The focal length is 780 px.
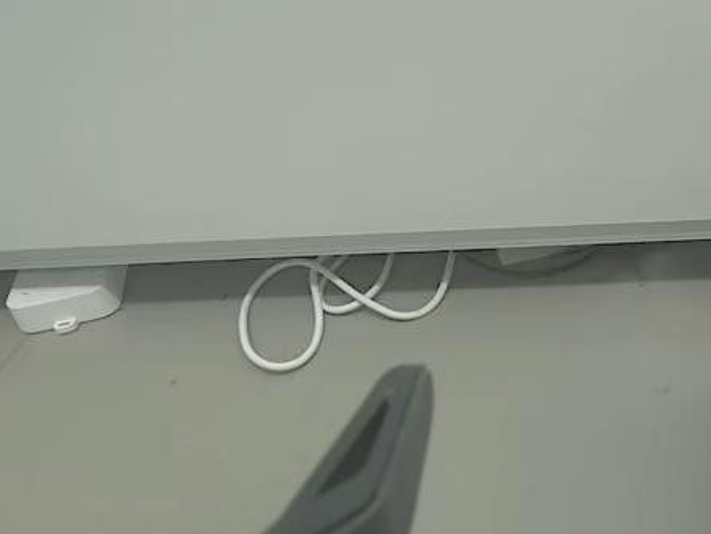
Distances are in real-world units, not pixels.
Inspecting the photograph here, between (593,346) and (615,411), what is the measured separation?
8.0cm

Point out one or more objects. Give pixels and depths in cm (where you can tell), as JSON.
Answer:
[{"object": "white cable", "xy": [307, 322]}, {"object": "white adapter", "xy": [62, 297], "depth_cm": 84.3}]

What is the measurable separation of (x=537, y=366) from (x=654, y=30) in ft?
0.93

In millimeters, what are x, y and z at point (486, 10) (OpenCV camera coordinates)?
(93, -184, 572)

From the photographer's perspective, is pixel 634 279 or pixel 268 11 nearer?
pixel 268 11

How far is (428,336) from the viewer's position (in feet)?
2.34

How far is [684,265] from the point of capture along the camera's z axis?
705 millimetres

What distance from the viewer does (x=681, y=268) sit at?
702mm

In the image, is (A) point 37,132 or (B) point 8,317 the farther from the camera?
(B) point 8,317

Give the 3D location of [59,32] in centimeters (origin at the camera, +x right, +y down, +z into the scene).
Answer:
(-20.9, -17.0, 67.2)

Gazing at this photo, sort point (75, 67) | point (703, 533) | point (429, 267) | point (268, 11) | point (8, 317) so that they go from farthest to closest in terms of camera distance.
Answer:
point (8, 317)
point (429, 267)
point (75, 67)
point (268, 11)
point (703, 533)

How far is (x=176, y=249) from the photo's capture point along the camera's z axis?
2.558ft

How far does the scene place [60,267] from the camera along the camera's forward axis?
871mm

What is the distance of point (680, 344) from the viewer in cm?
62.4

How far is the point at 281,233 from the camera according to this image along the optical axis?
74.0cm

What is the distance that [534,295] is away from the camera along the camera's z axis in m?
0.72

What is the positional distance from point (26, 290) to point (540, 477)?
0.54m

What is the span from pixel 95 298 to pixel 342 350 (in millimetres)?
261
